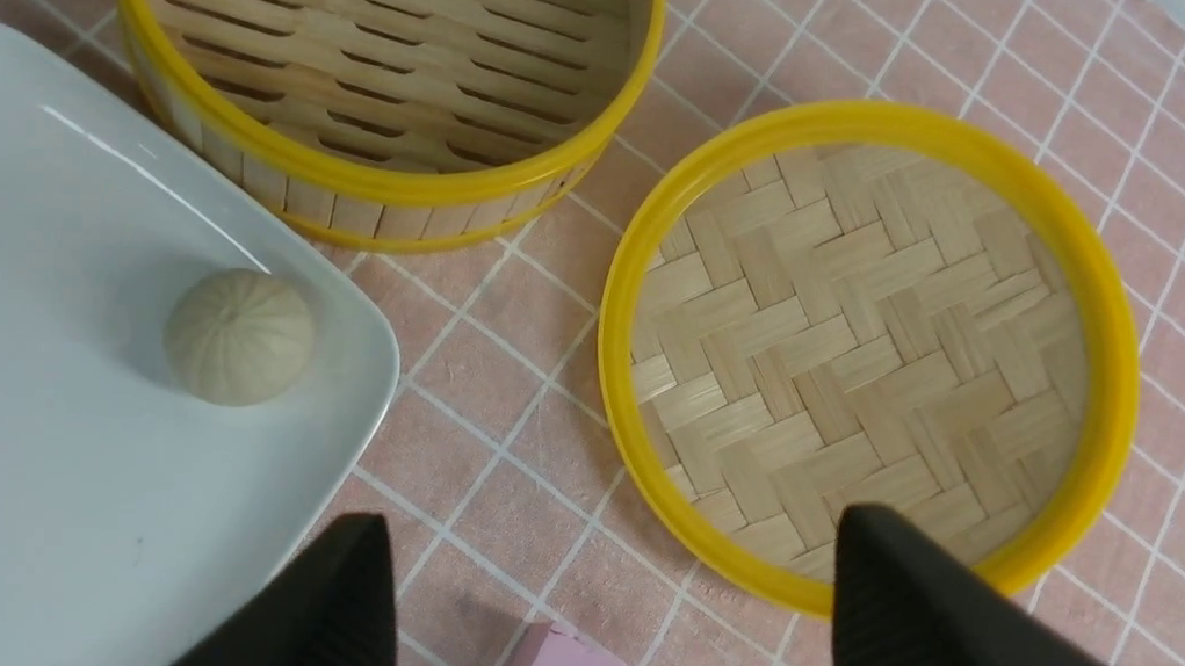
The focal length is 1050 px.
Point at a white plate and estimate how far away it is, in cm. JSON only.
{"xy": [52, 508], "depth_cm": 38.5}
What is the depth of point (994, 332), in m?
0.46
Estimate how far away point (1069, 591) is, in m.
0.49
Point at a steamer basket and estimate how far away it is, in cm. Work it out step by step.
Pixel: (392, 30)
Edges: (134, 64), (651, 64)
Size in pixels = 651 - 134 = 517 px
Real size ≈ 20.5 cm
Depth = focal length * real size / size in pixels = 1050 * 20.5 / 517 = 41.6 cm
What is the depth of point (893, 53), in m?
0.56
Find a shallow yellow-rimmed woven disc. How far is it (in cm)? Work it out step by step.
Pixel: (867, 328)
Edges: (603, 385), (1130, 321)
Size in pixels = sqrt((1130 - 603)^2 + (385 - 321)^2) = 531 px
Real size ≈ 22.3 cm
Depth = focal length * real size / size in pixels = 1050 * 22.3 / 531 = 44.1 cm
